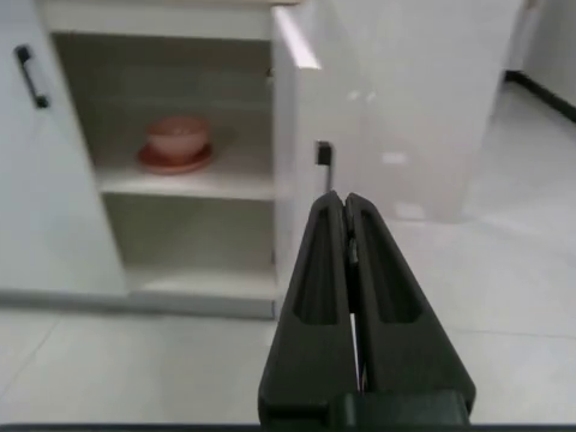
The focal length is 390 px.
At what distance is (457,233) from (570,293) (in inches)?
14.04

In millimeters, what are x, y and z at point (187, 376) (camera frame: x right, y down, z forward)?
(-225, 365, 910)

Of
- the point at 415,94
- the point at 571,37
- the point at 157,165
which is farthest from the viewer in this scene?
the point at 571,37

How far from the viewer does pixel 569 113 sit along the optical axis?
202.7cm

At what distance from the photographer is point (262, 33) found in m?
0.623

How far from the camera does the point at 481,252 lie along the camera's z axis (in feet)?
3.900

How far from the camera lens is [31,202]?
835mm

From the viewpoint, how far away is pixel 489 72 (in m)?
1.136

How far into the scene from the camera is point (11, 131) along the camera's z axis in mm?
746

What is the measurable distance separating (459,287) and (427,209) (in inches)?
15.90

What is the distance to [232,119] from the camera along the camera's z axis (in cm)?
108.7

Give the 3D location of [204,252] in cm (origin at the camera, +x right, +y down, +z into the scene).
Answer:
(-21.7, 9.7, 105.7)

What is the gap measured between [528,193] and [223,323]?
1193 mm

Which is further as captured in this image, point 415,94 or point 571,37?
point 571,37

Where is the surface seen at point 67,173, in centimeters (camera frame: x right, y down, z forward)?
(-42.0, -8.2, 78.4)

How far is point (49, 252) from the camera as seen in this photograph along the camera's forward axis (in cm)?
91.3

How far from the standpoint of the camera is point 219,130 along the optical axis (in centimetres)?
103.3

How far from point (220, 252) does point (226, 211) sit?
0.520ft

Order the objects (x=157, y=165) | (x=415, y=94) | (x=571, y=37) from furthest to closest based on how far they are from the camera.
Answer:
(x=571, y=37) > (x=415, y=94) > (x=157, y=165)

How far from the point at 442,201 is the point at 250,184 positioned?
87.0 centimetres

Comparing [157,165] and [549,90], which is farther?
[549,90]

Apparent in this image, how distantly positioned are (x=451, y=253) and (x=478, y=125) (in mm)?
426

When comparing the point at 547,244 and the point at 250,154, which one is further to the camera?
the point at 547,244
